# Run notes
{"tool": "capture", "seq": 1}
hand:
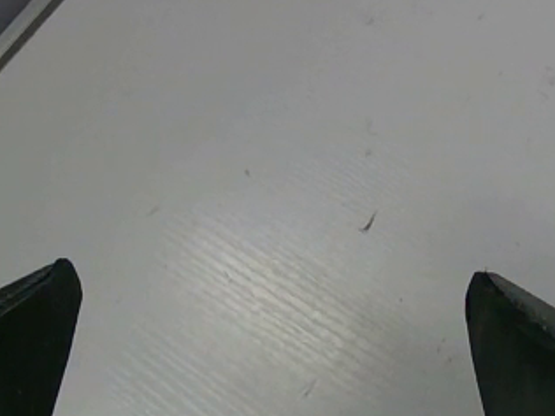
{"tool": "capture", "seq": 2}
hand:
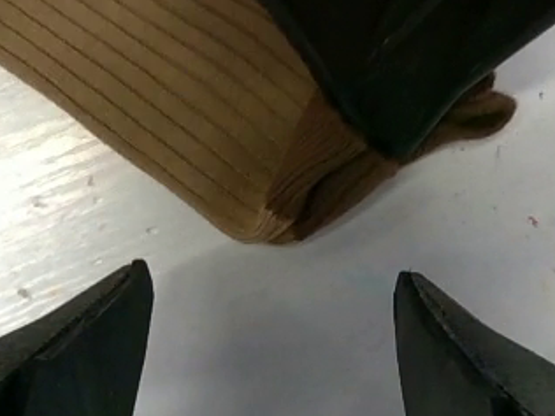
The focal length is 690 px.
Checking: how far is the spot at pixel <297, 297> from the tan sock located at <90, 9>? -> 3.7 in.
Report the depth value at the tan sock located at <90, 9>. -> 7.1 in.
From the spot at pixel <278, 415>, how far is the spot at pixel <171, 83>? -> 3.7 in.
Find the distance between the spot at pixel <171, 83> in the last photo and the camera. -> 7.1 in.
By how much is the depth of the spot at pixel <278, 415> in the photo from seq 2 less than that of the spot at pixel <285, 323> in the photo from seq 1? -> 6.1 in.
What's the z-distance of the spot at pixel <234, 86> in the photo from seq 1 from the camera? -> 15.1 in.
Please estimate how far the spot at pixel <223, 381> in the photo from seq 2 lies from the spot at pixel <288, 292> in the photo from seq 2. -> 1.2 in.
